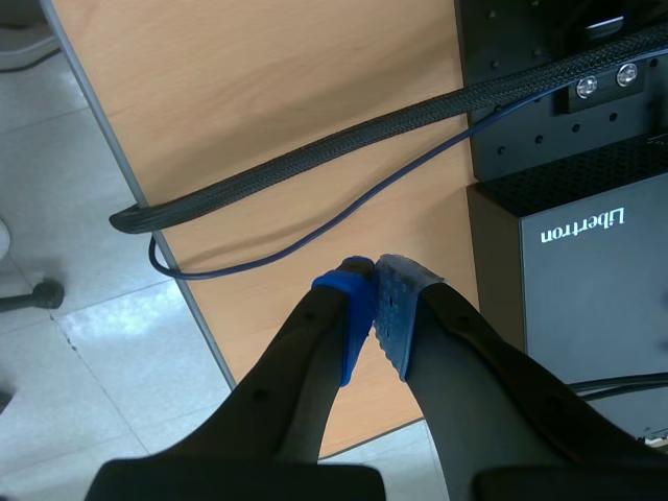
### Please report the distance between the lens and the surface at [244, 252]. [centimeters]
31.1 centimeters or so.

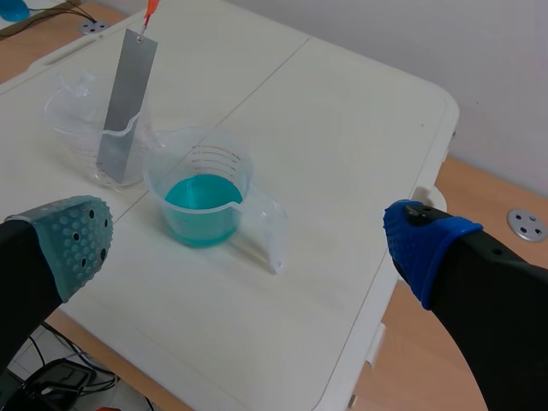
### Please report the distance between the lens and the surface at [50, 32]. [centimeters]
87.0 centimeters or so.

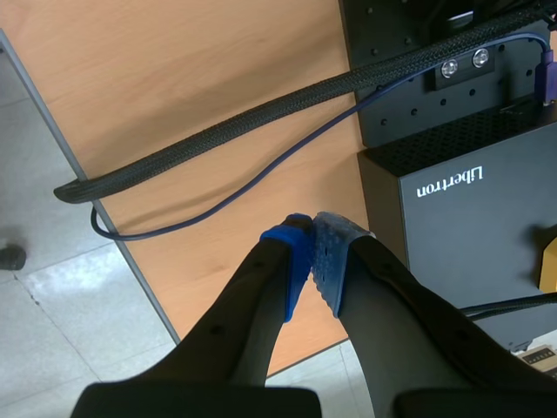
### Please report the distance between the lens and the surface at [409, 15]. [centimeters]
27.5 centimeters or so.

